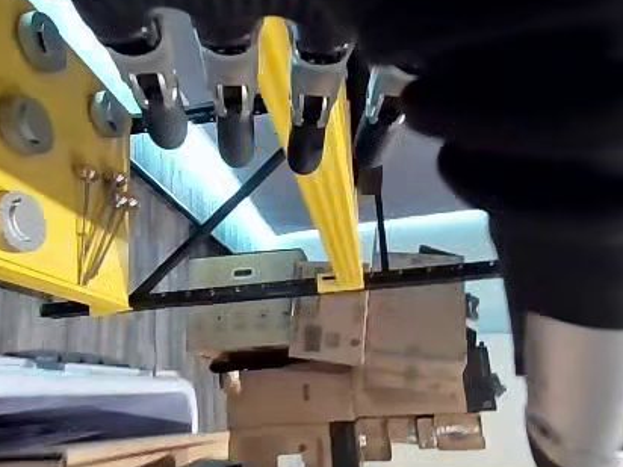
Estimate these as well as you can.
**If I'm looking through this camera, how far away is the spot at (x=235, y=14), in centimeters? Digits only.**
8.0

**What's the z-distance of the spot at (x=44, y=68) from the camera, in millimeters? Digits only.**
760

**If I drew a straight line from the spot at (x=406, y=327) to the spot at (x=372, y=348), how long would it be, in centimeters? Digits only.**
12.3

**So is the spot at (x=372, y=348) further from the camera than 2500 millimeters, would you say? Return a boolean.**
false

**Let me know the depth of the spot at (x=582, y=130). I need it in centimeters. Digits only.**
5.5

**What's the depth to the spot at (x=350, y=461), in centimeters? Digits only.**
166.2

